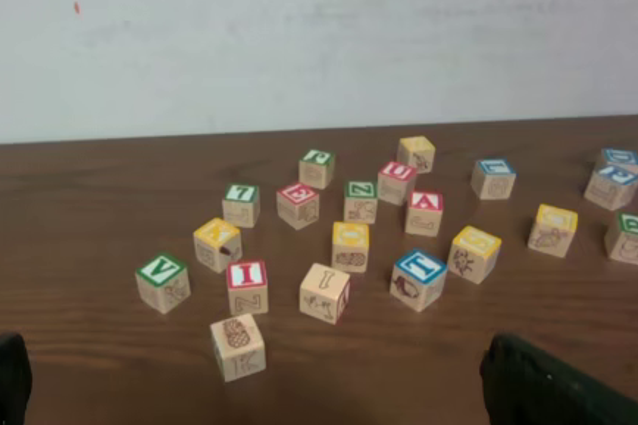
Taken left-right from the claw, the cube @ (416, 286) is located twelve centimetres right.
Compared with the fingertips, the block @ (325, 286) sits off to the side by five centimetres right.
The fingertips would draw level with the block @ (325, 286) after a forward move of twenty-two centimetres.
